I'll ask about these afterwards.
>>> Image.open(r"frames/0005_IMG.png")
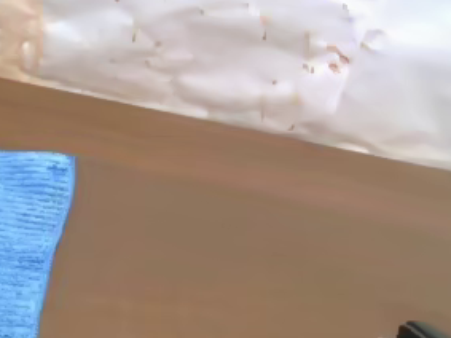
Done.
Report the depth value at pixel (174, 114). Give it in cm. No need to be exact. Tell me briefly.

Looks like 62 cm.

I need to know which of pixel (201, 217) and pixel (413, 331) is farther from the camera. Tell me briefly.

The more distant is pixel (201, 217).

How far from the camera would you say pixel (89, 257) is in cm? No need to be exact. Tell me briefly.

36 cm.

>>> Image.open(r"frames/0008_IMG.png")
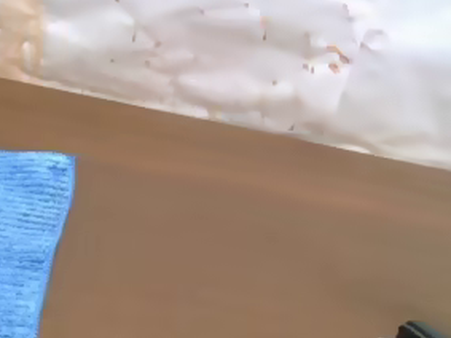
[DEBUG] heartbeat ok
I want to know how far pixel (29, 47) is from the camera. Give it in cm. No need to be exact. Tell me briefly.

I'd say 56 cm.

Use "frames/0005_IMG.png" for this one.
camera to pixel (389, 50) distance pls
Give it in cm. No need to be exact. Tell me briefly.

I'd say 64 cm.

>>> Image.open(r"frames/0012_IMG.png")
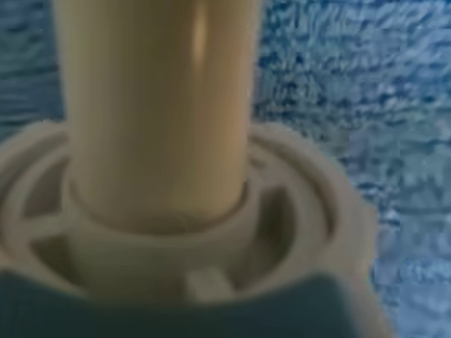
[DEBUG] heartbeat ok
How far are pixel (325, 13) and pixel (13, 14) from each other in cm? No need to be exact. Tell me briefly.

Around 5 cm, point to point.

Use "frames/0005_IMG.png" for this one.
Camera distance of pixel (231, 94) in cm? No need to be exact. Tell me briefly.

Roughly 63 cm.

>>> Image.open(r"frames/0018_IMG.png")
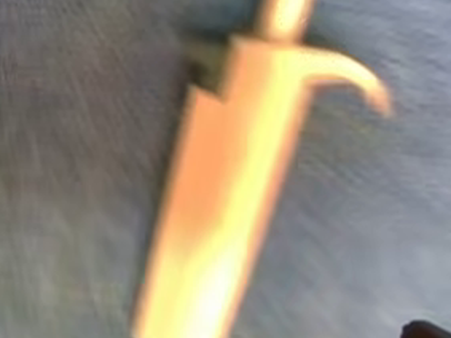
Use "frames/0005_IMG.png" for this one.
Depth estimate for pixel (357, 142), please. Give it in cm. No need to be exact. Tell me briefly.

Approximately 69 cm.

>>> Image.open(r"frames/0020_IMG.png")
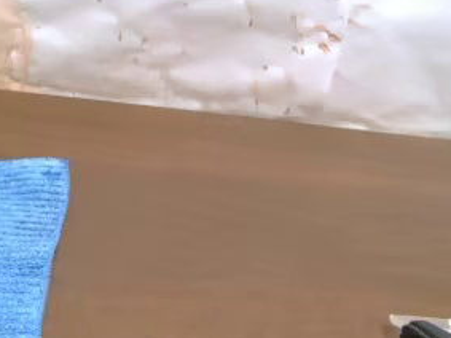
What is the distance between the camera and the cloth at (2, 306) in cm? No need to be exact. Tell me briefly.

Depth: 30 cm.

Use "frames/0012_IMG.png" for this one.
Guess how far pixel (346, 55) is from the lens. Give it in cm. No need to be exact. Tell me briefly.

Around 8 cm.

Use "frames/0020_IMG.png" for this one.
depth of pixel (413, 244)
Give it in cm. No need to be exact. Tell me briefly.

Estimated at 48 cm.

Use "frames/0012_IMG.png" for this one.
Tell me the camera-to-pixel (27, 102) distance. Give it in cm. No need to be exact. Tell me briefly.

Looks like 8 cm.

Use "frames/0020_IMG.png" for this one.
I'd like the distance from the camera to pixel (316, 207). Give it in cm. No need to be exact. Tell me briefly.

Somewhere near 49 cm.

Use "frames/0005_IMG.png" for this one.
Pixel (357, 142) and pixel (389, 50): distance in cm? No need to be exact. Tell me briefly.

Roughly 12 cm in a straight line.

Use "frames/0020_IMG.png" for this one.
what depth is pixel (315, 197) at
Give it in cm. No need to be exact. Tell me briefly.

The depth is 51 cm.

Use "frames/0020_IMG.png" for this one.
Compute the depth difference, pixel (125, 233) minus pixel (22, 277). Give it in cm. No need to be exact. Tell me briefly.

Pixel (125, 233) is 7 cm farther back.

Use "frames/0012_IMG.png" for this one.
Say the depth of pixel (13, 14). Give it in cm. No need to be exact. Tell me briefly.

Approximately 8 cm.

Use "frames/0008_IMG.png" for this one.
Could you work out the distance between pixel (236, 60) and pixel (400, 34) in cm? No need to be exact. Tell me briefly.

About 19 cm apart.

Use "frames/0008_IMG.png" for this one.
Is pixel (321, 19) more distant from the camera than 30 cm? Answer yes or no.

Yes.

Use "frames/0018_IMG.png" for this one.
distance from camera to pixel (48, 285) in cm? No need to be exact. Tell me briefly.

It's about 19 cm away.

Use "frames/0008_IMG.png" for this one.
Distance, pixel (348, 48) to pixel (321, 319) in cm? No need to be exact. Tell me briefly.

My estimate is 35 cm.

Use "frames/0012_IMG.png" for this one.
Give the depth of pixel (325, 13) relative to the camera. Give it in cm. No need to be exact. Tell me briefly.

Approximately 8 cm.

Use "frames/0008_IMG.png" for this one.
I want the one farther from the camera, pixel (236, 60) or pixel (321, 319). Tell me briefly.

It's pixel (236, 60).

